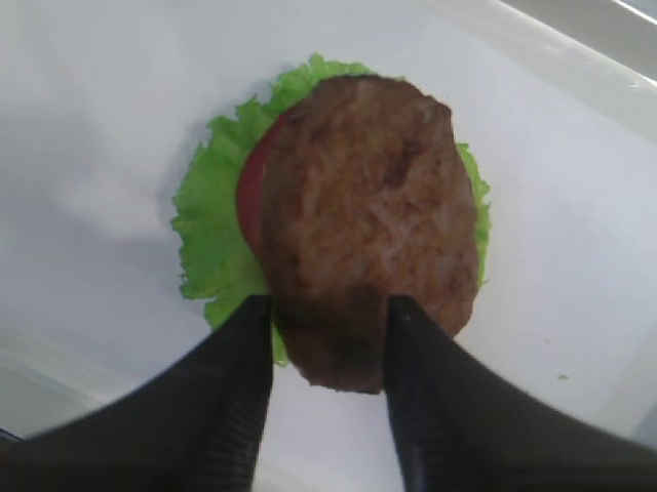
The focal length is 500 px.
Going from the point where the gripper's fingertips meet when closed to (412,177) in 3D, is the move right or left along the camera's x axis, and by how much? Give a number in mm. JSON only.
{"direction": "right", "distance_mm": 21}

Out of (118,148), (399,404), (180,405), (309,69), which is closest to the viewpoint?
(180,405)

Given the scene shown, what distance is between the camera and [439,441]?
0.07 meters

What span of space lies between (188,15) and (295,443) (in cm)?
18.7

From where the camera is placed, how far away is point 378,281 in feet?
0.40

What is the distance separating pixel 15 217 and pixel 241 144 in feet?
0.35

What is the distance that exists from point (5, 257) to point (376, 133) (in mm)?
180

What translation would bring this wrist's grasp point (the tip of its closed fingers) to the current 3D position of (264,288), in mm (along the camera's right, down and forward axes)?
(-26, -2, 75)

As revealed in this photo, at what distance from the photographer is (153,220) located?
213 mm

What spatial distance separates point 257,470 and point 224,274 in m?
0.10

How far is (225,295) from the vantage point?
199 mm

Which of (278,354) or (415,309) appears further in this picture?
(278,354)

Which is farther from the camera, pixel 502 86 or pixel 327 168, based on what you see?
pixel 502 86

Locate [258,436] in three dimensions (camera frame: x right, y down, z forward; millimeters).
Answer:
(-15, 43, 104)

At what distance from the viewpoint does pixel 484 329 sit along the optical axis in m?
0.22

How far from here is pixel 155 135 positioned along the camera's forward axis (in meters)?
0.21

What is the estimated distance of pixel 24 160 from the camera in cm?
21.1

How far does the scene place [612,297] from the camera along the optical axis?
215mm

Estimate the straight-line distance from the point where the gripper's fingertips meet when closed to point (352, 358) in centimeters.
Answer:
1.0

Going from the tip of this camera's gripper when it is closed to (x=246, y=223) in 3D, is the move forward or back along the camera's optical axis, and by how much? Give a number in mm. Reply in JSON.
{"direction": "forward", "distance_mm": 60}

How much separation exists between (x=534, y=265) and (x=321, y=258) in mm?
130

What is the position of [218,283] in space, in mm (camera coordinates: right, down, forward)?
(-45, 21, 198)

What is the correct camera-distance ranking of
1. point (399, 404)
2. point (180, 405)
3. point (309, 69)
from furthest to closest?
point (309, 69)
point (399, 404)
point (180, 405)

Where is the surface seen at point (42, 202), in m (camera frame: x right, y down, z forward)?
(-0.121, -0.012, 0.213)

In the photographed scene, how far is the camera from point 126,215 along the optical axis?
0.699 ft
